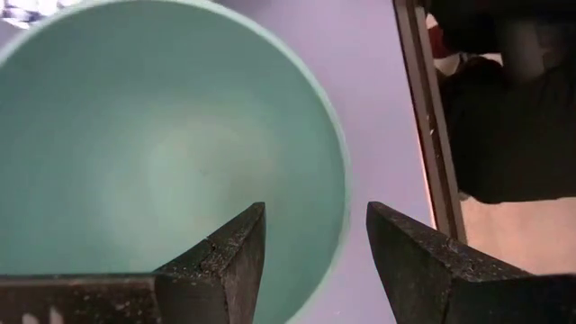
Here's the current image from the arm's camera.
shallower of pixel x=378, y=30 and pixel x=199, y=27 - Pixel x=199, y=27
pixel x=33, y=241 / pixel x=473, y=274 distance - 6.6 in
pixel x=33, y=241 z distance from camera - 5.1 in
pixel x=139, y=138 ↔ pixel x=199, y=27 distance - 3.1 in
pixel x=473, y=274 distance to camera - 2.2 in
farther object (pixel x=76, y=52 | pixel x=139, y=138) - Pixel x=139, y=138
